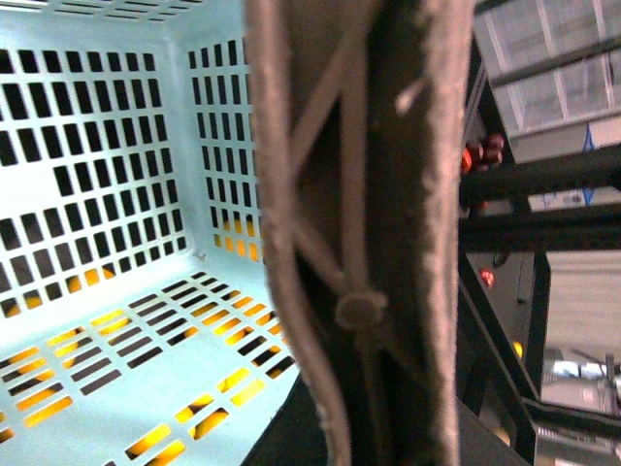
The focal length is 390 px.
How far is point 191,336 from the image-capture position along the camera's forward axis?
0.287 metres

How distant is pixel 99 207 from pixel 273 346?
0.559 feet

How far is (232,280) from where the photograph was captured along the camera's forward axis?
0.339 meters

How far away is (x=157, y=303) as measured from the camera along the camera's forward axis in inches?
12.52

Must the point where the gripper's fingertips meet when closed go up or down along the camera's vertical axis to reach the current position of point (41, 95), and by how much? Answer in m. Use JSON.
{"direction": "up", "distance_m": 0.113}

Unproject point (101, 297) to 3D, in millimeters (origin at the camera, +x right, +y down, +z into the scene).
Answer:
(-167, 47, 308)

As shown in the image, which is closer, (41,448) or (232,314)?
(41,448)

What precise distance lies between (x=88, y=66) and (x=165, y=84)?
0.056 m

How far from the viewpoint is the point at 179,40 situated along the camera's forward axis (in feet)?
0.956

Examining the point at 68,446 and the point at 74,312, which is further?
the point at 74,312

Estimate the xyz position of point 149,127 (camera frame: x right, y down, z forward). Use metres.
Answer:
(-0.129, -0.090, 0.312)

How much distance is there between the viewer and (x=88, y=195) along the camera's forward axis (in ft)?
0.945

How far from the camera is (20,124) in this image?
249 millimetres

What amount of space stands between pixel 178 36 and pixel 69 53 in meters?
0.076

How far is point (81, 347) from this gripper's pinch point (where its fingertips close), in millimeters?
256

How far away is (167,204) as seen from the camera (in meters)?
0.337

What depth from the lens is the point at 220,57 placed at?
0.921 ft

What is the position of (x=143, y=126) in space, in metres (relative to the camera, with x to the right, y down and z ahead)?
(-0.134, -0.090, 0.310)

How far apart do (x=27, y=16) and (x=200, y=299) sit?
22.1cm

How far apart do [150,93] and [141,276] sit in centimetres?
15.0

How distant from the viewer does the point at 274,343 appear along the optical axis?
27.8 centimetres

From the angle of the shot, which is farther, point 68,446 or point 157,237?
point 157,237

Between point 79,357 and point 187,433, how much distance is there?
0.351 ft

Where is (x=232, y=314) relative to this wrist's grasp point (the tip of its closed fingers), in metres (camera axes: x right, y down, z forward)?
(-0.072, 0.042, 0.206)
